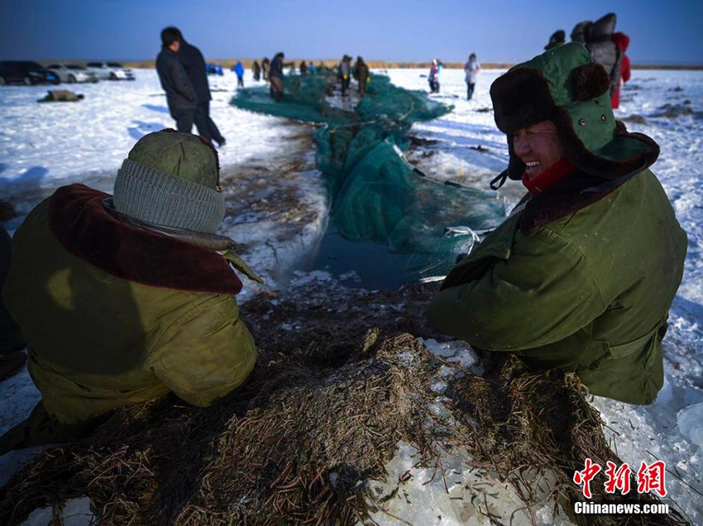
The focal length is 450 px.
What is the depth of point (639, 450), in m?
1.259
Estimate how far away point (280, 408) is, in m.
1.068
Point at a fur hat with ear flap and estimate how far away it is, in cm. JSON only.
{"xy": [570, 113], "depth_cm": 99.3}
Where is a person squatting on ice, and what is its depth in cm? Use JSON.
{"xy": [573, 238], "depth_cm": 98.4}
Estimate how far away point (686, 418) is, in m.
1.380
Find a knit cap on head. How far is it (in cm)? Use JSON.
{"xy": [171, 183], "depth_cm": 99.9}
